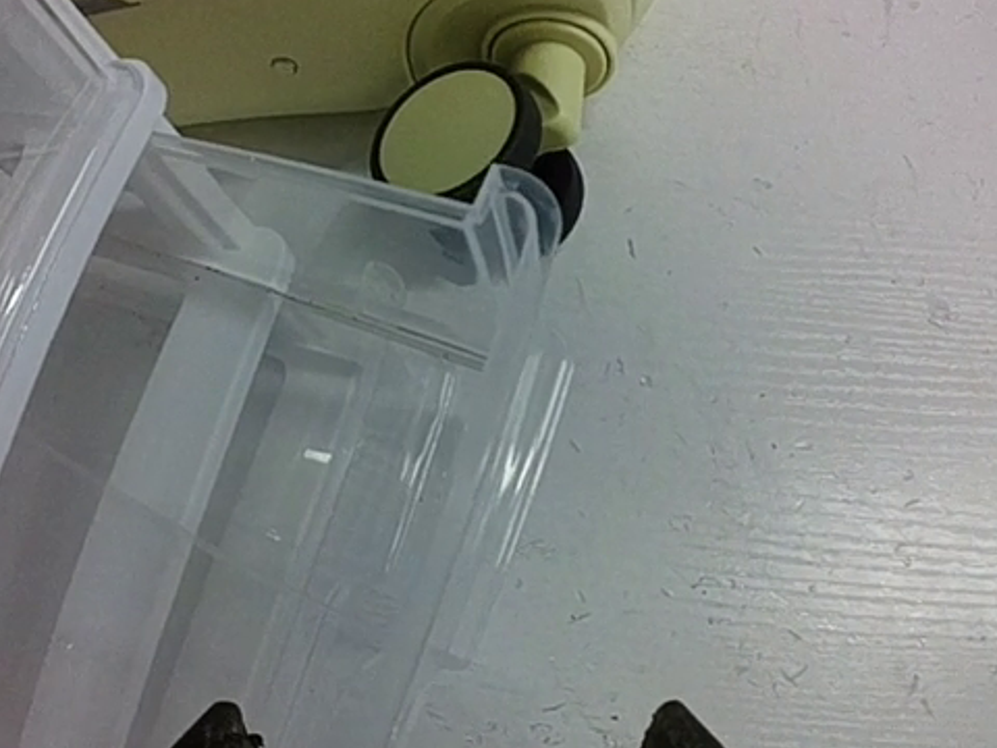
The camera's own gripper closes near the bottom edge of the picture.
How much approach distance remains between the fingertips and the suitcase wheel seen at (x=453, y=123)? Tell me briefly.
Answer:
I'd say 15.2 centimetres.
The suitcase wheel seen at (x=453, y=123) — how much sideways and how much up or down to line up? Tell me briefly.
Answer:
Approximately 0.0 centimetres to the right and 6.9 centimetres up.
